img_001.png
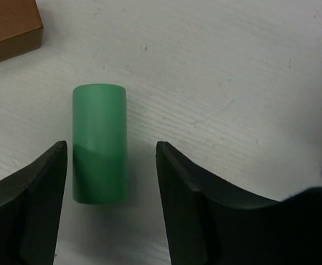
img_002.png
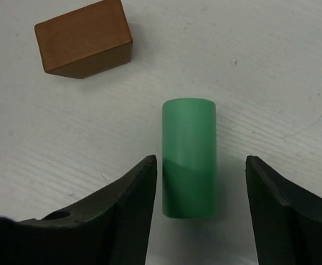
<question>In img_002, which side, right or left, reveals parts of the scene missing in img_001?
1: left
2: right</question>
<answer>1: left</answer>
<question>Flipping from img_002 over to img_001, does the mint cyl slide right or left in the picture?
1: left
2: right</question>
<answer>1: left</answer>
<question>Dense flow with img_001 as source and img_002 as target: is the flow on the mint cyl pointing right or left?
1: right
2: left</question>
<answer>1: right</answer>
